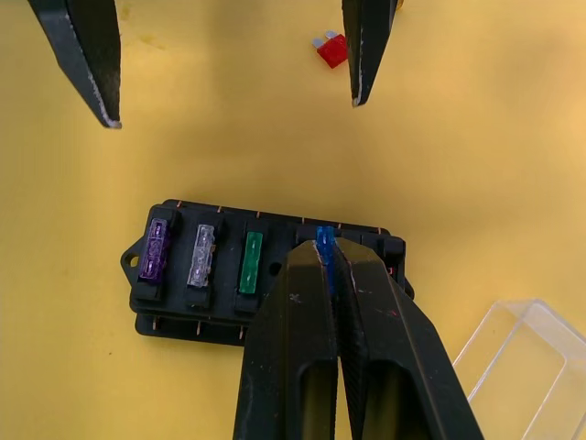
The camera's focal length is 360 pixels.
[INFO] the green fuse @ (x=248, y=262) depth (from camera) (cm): 12.7
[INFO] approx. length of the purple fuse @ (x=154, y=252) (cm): 2.1
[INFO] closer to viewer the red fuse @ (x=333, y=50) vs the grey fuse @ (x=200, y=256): grey fuse
